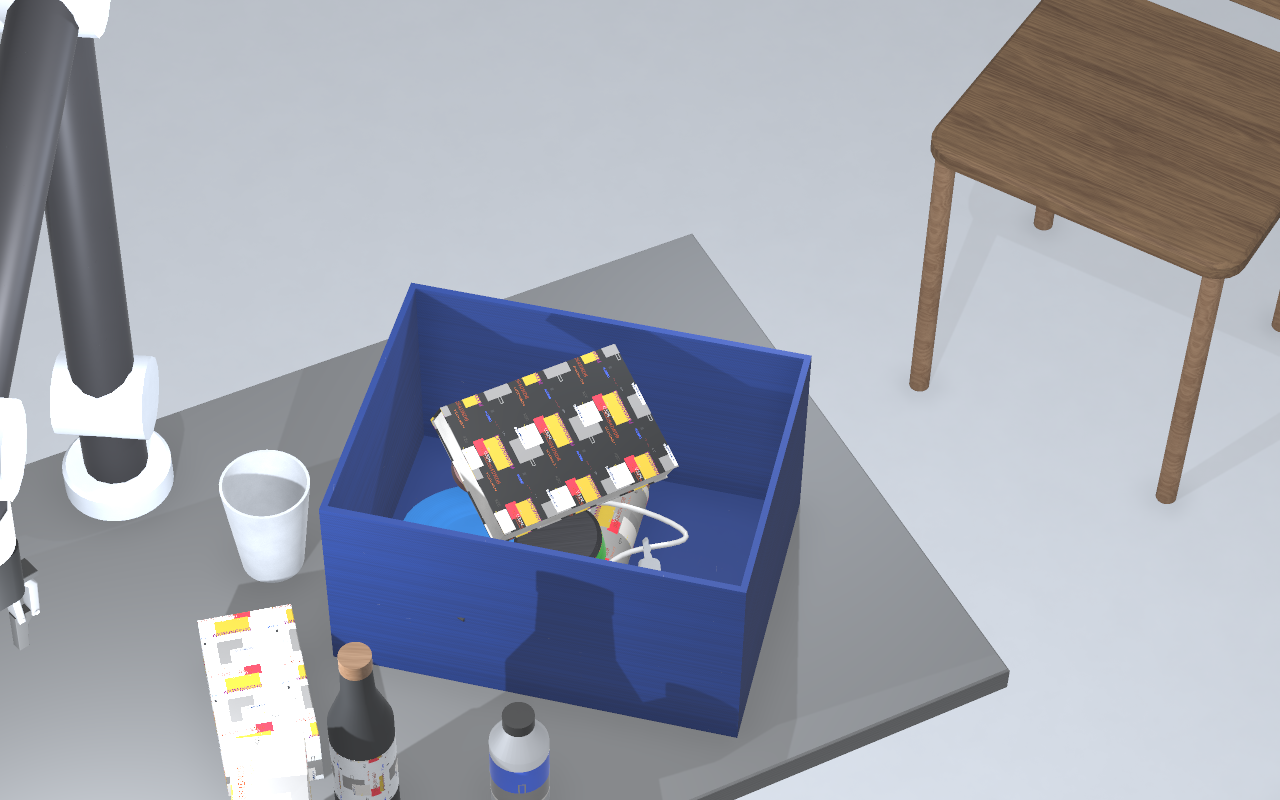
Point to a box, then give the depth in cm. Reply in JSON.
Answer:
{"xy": [258, 680], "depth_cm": 286.1}

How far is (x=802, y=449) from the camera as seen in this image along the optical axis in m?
3.023

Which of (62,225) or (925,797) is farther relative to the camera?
(925,797)

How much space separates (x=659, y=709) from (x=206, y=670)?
1.407 feet

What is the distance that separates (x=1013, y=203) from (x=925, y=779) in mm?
1053

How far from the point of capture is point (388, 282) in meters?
4.398

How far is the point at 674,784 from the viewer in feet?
9.416

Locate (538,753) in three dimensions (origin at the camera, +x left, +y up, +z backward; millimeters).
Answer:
(92, -321, -2782)

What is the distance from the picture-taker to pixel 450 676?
9.658 feet

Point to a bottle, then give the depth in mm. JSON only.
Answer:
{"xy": [361, 732], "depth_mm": 2719}

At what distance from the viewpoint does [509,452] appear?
2850 millimetres

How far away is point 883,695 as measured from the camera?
2.943 metres

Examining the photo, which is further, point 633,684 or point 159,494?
point 159,494

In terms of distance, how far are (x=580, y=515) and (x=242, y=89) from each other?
1.925 m

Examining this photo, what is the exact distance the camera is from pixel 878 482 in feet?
13.633

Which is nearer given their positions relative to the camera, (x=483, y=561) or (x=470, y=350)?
(x=483, y=561)

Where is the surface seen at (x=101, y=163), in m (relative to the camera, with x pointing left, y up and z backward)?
(0.492, 0.216, -2.798)

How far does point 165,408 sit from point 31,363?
212 mm

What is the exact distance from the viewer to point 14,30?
262.3 cm
